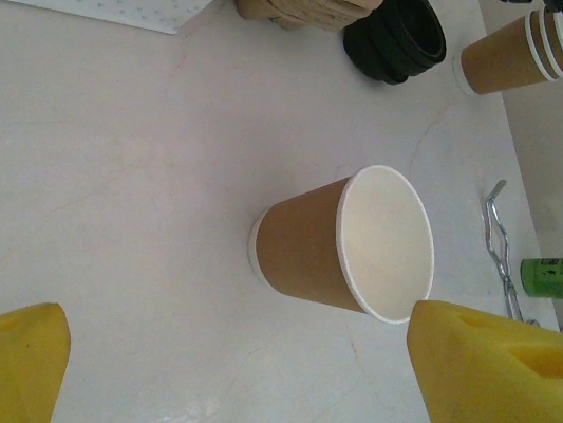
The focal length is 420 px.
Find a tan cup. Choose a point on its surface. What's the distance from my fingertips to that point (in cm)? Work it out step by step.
Where the fingertips would meet: at (237, 323), depth ≈ 9.4 cm
Tan cup: at (370, 264), depth ≈ 27.3 cm
Forward = object depth − fingertip depth = 27.3 − 9.4 = 17.9 cm
Right of the fingertips ≈ 9.0 cm
Down from the fingertips ≈ 2.9 cm
Straight-line distance = √(forward² + right² + down²) = √(17.9² + 9.0² + 2.9²) = 20.2 cm
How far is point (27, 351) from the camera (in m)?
0.078
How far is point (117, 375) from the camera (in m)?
0.219
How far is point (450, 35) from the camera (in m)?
0.550
